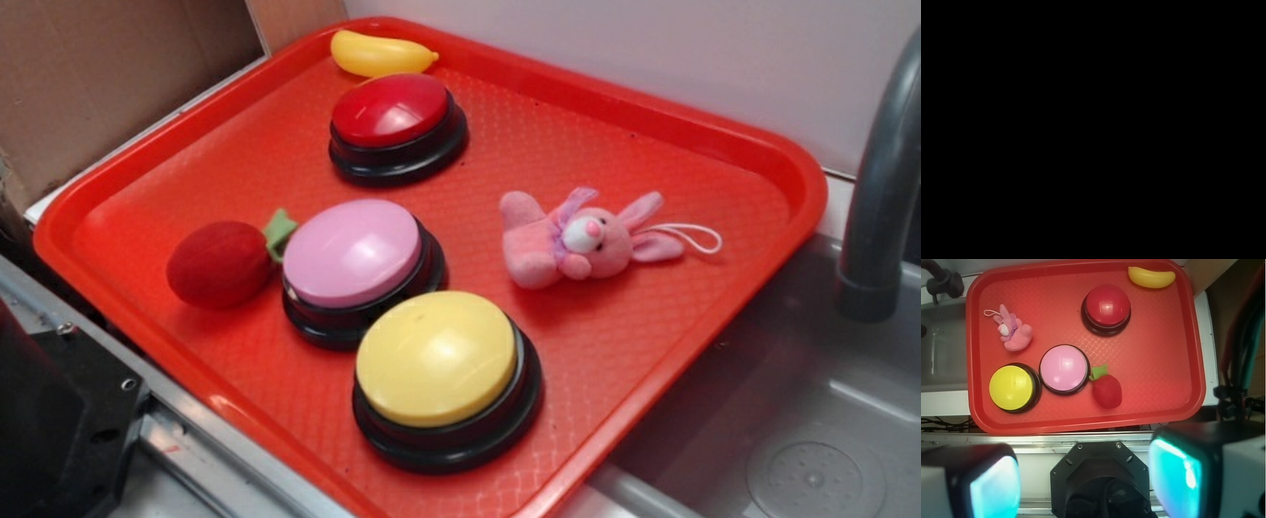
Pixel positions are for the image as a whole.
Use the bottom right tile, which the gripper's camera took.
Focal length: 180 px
how far away is the yellow-topped button located at (1012,386) from the red plush strawberry located at (1107,390)
[A] 150 mm
[B] 77 mm
[C] 289 mm
-> [A]
What is the longest measurement of the red plush strawberry located at (1107,390)?
[A] 339 mm
[B] 154 mm
[C] 746 mm
[D] 70 mm
-> [D]
What's the grasp width for the red plush strawberry located at (1107,390)?
[A] 147 mm
[B] 45 mm
[C] 82 mm
-> [B]
Estimate how far from the lens the red plush strawberry located at (1107,390) is.
[A] 80 mm
[B] 150 mm
[C] 42 mm
[D] 282 mm
-> [D]
